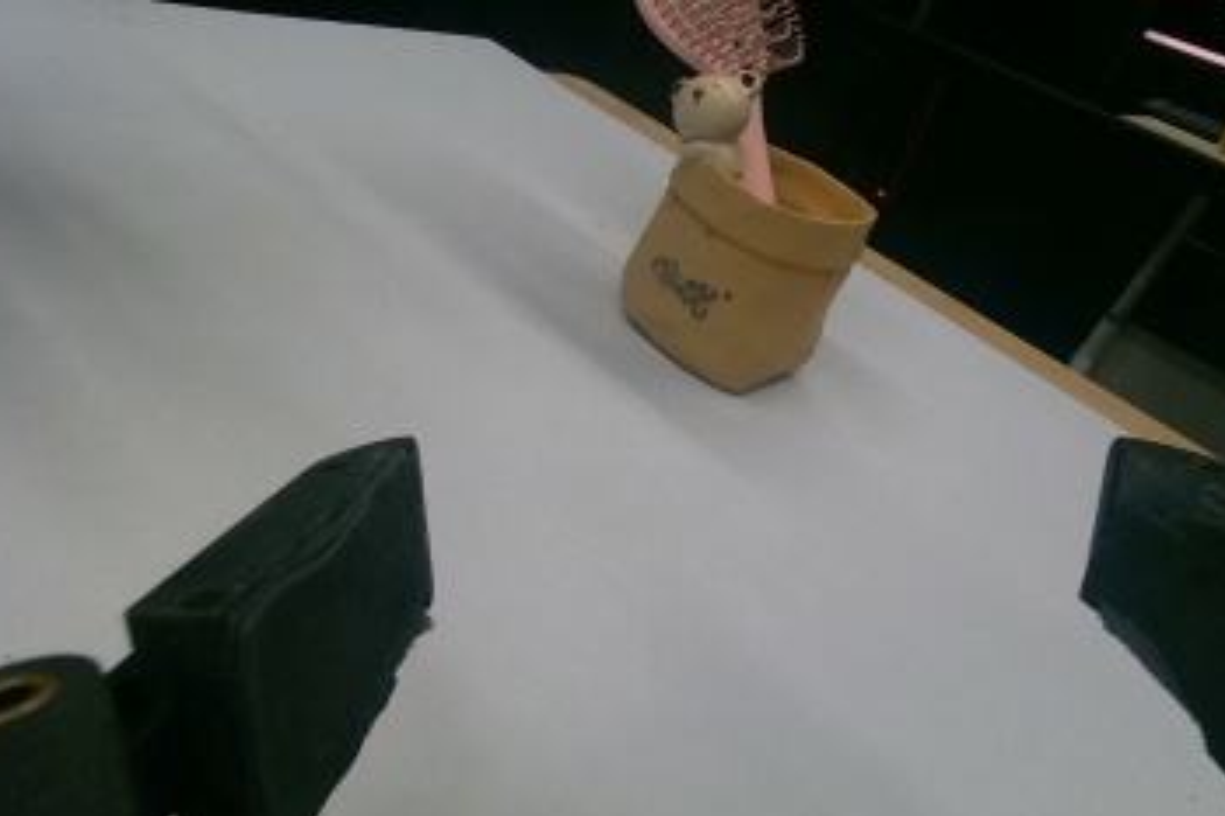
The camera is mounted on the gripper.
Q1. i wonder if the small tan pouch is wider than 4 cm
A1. yep

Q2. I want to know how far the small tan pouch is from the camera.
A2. approx. 27.2 cm

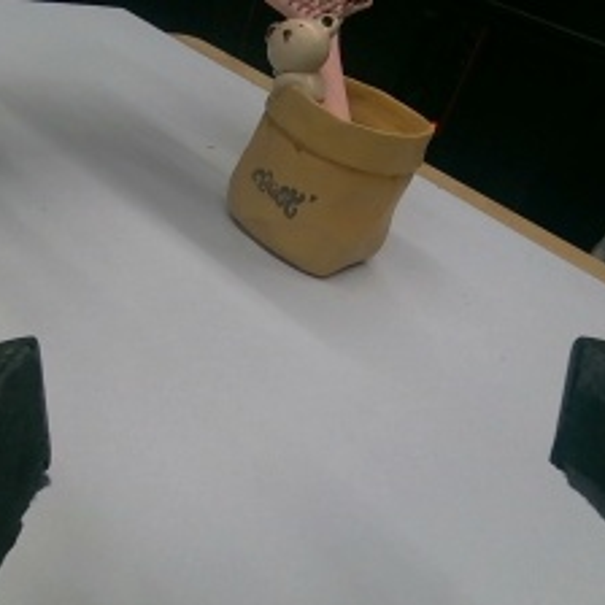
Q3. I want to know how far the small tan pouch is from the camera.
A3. approx. 26.0 cm

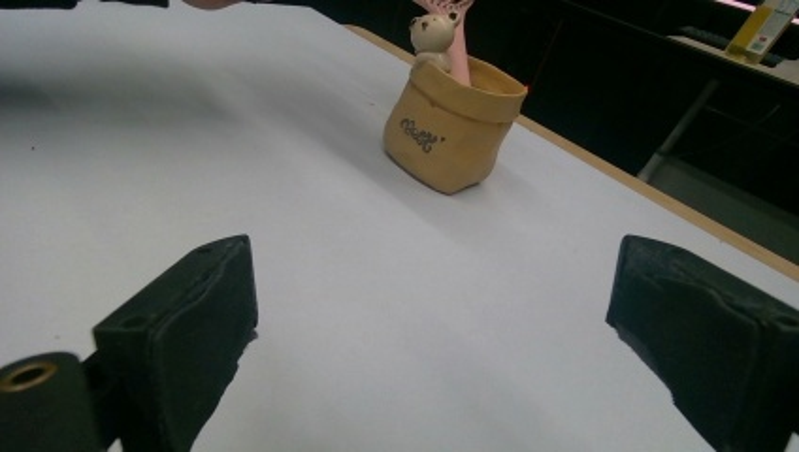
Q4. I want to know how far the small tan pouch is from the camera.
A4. approx. 26.0 cm

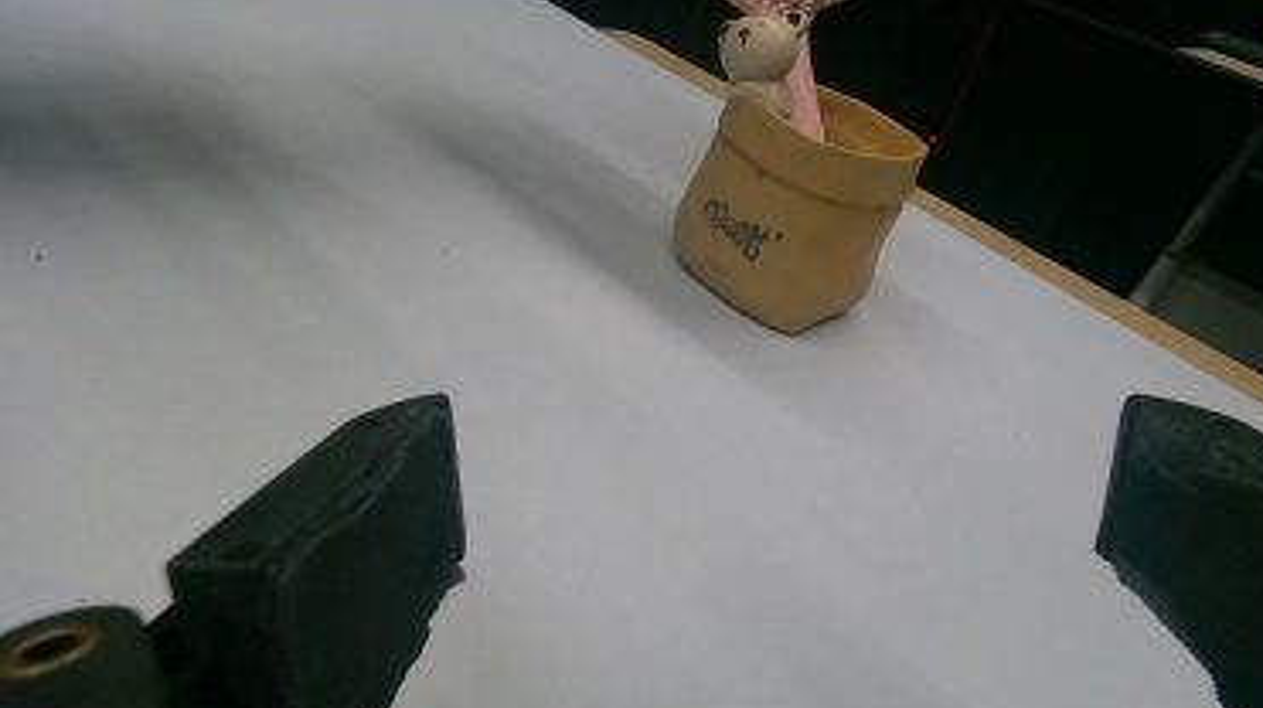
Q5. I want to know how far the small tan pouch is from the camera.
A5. approx. 26.6 cm

